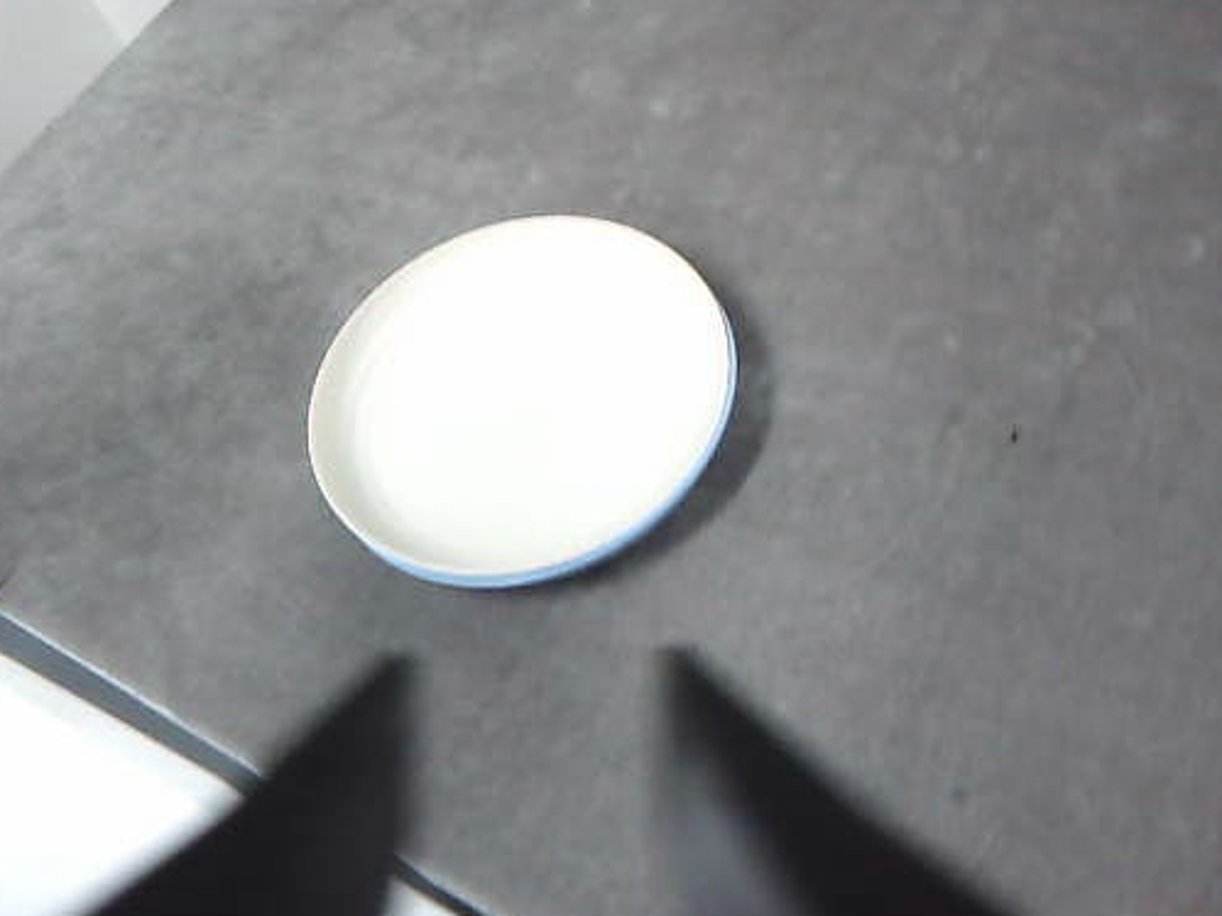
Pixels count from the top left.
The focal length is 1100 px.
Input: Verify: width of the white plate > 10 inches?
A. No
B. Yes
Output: A
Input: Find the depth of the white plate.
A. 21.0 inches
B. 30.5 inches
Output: A
